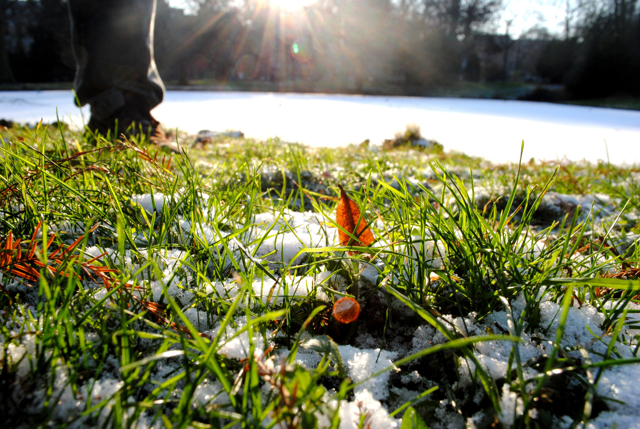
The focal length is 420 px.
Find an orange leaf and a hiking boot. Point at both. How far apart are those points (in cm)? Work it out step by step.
Orange leaf: at (349, 223), depth ≈ 26.0 cm
Hiking boot: at (125, 123), depth ≈ 80.5 cm
Difference in the image plane ≈ 42.5 cm
Depth difference = 80.5 − 26.0 = 54.5 cm
Total distance = √(difference in the image plane² + depth difference²) = √(42.5² + 54.5²) = 69.1 cm
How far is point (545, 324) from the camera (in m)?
0.215
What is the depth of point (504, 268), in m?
0.218
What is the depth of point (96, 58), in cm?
78.7
